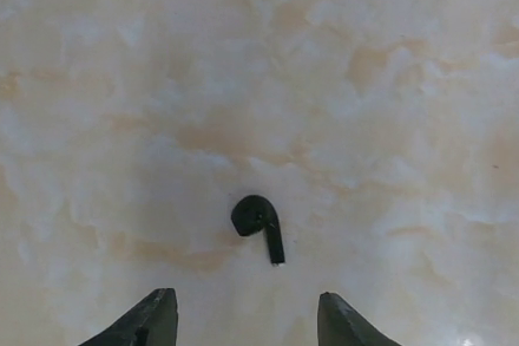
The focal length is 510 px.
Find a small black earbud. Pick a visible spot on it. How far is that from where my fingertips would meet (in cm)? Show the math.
Where the fingertips would meet: pixel (243, 306), depth ≈ 14.9 cm
Small black earbud: pixel (254, 215), depth ≈ 21.4 cm
Forward = object depth - fingertip depth = 21.4 - 14.9 = 6.5 cm
Right of the fingertips ≈ 0.5 cm
Down from the fingertips ≈ -2.9 cm
Distance = √(forward² + right² + down²) = √(6.5² + 0.5² + (-2.9)²) = 7.1 cm
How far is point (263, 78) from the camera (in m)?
0.214
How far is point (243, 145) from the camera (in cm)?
21.5
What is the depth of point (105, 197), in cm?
21.8
